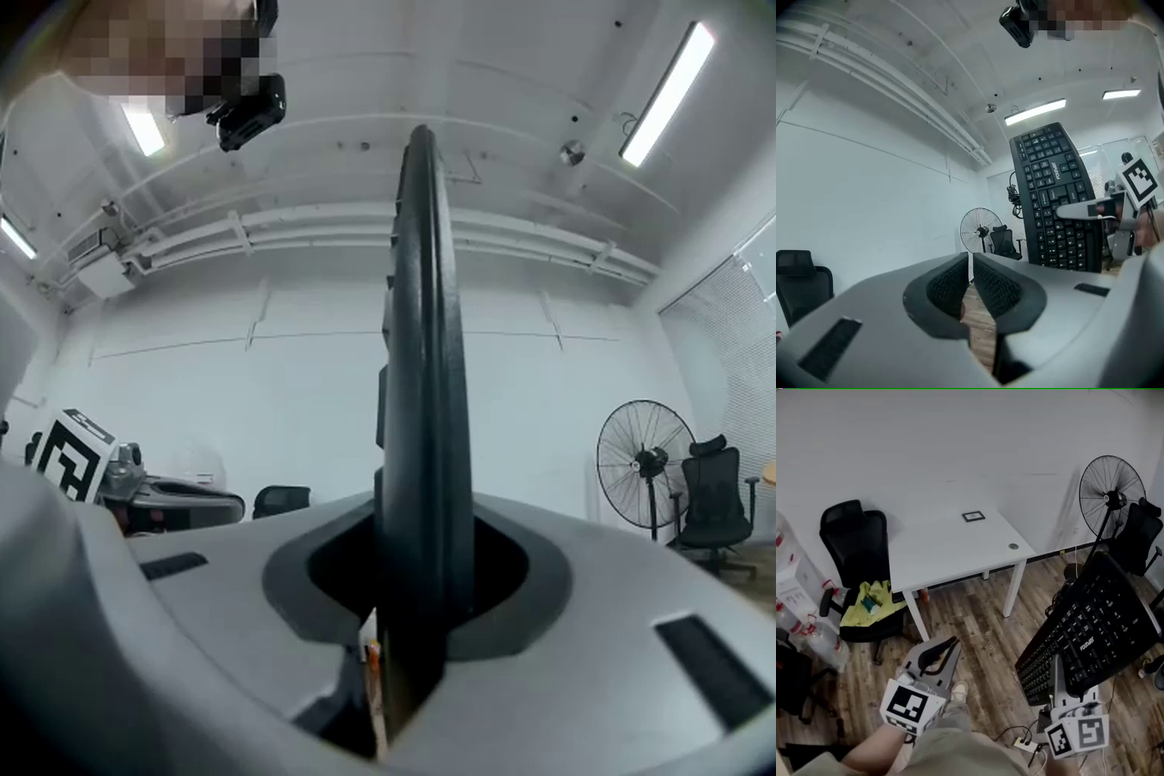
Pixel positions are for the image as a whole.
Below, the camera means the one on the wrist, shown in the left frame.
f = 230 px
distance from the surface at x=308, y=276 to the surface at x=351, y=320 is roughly 55 centimeters
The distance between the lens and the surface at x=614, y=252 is 107 centimeters.
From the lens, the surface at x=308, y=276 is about 162 centimeters away.
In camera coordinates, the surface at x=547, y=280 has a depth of 161 centimeters.
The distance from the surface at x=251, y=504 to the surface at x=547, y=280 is 275 centimeters.
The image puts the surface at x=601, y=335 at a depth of 143 centimeters.
